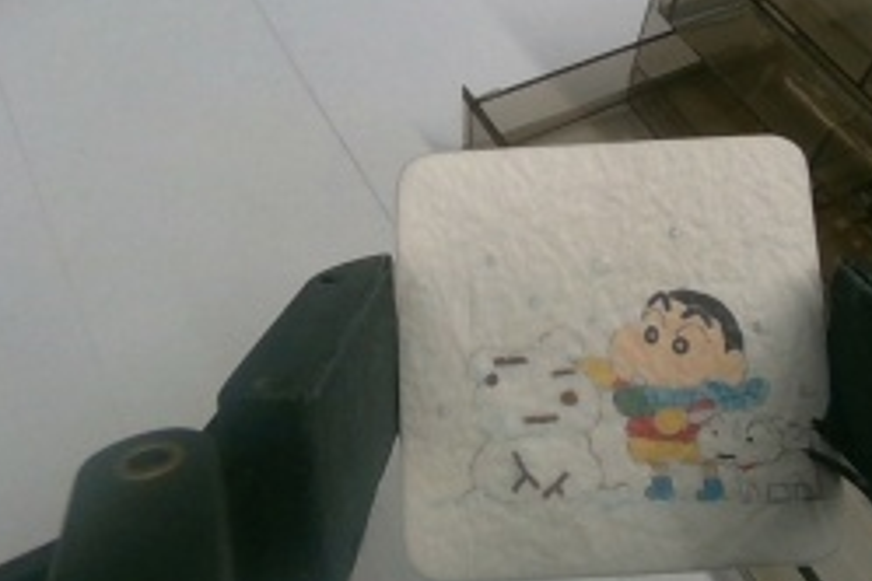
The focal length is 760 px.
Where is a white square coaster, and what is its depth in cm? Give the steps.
Pixel: (611, 295)
Edges: (602, 144), (626, 571)
Size in the image = sqrt((626 - 602)^2 + (571 - 144)^2) = 428 px
Actual size ≈ 5.1 cm
Distance from the camera = focal length * actual size / size in the image = 760 * 5.1 / 428 = 9.1 cm
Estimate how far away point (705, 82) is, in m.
0.248
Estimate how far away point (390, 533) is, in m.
0.189
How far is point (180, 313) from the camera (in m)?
0.217
